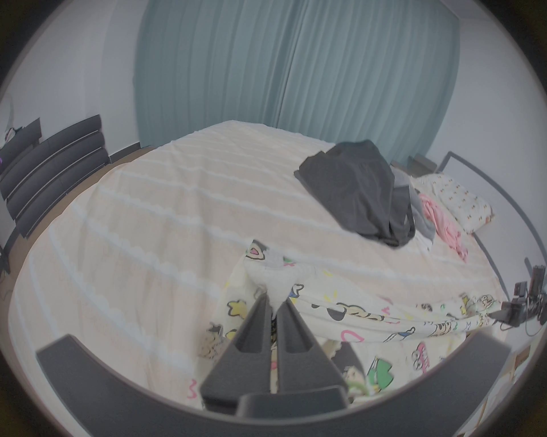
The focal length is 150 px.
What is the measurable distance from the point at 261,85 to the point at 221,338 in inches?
60.63

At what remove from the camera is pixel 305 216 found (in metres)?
0.262

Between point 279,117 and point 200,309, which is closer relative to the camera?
point 200,309

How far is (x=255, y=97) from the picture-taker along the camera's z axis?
3.524ft

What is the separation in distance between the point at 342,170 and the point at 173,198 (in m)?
0.329

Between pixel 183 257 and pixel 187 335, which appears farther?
pixel 183 257

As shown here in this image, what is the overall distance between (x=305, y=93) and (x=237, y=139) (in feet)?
3.120

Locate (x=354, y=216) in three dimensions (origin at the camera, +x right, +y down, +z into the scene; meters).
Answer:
(0.150, -0.005, 0.248)

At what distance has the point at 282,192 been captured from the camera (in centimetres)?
30.9

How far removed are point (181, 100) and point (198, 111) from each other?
0.227 metres

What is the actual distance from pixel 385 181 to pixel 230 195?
29.8 centimetres

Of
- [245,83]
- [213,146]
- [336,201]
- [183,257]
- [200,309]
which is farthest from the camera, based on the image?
[245,83]

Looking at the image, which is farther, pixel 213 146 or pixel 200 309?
pixel 213 146

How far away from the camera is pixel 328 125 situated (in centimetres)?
116.4

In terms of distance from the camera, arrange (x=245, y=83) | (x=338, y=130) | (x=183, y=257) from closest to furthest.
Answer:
(x=183, y=257) < (x=245, y=83) < (x=338, y=130)

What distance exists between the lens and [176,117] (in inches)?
47.74

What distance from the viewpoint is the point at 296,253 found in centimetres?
19.7

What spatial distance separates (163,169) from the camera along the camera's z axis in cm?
29.7

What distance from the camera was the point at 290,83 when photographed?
0.957m

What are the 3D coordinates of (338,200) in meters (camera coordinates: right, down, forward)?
(0.128, -0.035, 0.270)

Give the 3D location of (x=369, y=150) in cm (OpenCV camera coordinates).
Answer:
(22.3, -15.7, 28.6)

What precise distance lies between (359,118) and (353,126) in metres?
0.095

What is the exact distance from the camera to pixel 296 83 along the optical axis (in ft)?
3.130
